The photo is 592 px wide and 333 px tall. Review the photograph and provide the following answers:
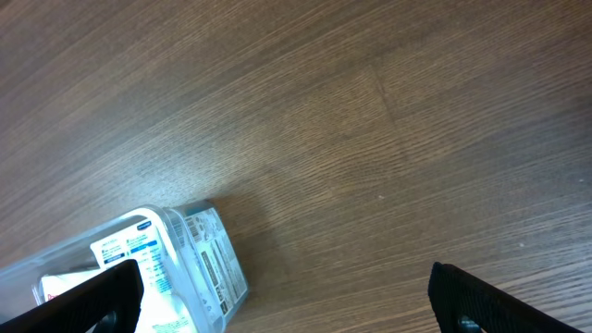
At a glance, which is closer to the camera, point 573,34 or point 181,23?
point 573,34

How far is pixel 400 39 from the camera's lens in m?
0.264

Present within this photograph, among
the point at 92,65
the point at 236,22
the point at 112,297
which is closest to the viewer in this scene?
the point at 112,297

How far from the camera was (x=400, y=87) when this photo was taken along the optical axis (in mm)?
266

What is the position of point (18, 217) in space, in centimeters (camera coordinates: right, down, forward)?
(-35.3, 6.8, 38.3)

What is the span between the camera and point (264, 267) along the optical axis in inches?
12.05

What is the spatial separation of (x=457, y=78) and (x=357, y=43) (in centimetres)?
9.1

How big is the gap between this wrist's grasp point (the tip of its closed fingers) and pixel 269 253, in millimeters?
217

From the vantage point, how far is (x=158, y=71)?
32.3cm

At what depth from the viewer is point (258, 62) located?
11.65 inches

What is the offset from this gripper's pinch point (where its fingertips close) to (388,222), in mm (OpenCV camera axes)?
(87, 17, 180)

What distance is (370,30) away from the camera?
10.61 inches

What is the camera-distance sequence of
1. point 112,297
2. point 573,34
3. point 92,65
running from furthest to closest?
point 92,65, point 573,34, point 112,297

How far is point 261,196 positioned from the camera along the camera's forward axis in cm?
30.3

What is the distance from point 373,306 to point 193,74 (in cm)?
29.3

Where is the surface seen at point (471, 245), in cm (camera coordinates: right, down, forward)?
(15.5, 7.0, 25.9)

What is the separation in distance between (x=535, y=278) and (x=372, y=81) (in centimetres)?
21.6

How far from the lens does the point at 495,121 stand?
0.818 ft

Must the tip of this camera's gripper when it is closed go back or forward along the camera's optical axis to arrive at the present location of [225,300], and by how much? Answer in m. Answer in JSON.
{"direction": "forward", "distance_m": 0.167}

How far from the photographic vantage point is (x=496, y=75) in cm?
24.7

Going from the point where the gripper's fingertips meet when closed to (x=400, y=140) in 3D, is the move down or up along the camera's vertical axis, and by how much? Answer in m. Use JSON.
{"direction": "up", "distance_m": 0.057}

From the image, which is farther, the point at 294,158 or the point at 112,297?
the point at 294,158

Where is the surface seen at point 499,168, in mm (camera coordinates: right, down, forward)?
(173, 3, 251)

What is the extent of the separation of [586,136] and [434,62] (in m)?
0.130

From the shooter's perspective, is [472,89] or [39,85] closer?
[472,89]

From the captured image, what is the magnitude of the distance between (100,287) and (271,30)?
272 mm

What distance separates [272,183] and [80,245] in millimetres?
258
